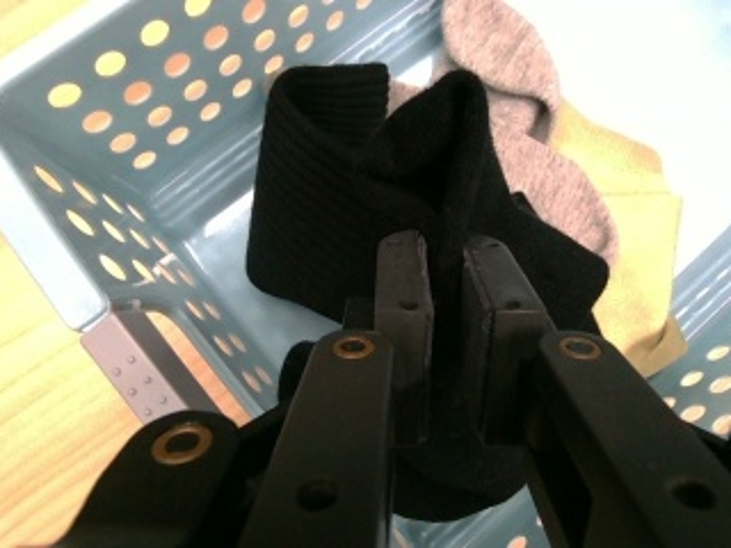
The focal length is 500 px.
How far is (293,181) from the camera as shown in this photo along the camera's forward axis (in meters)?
0.155

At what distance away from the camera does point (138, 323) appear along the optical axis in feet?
0.420

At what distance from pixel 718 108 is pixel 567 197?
0.106 meters

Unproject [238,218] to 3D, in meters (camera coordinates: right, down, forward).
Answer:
(-0.051, -0.023, 0.206)

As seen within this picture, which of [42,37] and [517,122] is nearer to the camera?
[42,37]

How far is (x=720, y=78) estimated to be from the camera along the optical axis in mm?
214

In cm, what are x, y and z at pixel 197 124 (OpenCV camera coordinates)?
(-6.3, -5.6, 19.1)

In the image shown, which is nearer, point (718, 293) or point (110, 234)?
point (110, 234)

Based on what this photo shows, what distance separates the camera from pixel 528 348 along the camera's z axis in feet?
0.265

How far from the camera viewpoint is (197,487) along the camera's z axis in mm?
56

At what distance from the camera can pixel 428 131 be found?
0.380 ft

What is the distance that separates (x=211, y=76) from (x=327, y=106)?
4.4 centimetres

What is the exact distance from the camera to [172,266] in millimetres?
180

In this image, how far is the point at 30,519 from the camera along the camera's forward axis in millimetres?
197

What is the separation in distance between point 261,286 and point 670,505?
6.15 inches

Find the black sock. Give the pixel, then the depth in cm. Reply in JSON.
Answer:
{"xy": [320, 215], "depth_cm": 15.3}

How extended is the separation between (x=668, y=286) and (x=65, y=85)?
212 mm

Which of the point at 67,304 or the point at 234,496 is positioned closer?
the point at 234,496
